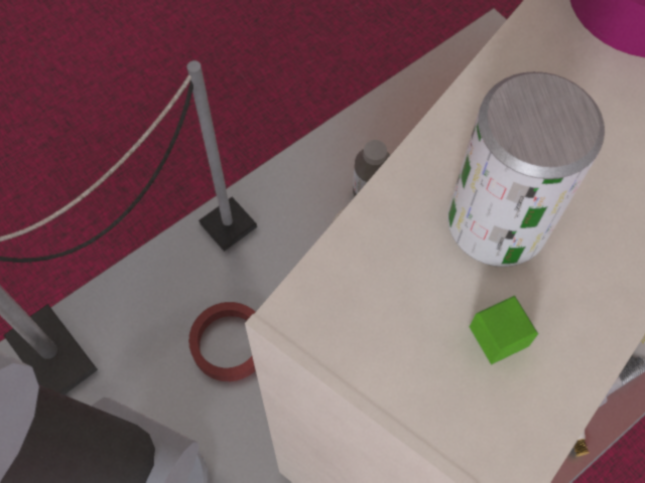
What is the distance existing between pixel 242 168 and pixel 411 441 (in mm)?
1545

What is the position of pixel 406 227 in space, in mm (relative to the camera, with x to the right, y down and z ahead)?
(55, -9, 541)

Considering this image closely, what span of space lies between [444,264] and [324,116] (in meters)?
1.55

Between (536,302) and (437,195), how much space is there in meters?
0.10

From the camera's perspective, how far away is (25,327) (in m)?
0.94

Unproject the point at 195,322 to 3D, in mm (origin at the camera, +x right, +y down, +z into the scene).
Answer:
(-161, 102, 1051)

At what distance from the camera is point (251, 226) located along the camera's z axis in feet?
3.68

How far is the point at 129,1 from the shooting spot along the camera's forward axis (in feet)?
7.19

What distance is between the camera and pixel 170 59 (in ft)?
6.93

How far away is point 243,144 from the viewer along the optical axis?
200.9 centimetres

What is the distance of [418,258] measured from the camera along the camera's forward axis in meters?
0.53

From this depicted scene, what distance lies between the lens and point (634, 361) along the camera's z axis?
1.04m

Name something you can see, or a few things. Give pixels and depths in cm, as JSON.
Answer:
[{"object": "can", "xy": [523, 166], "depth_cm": 42.2}]

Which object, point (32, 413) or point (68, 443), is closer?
point (32, 413)

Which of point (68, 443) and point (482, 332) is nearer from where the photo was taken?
point (482, 332)

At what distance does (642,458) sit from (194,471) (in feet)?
3.62

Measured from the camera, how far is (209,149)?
3.090 ft

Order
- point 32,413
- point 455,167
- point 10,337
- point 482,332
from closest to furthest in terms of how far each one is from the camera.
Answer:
point 32,413
point 482,332
point 455,167
point 10,337
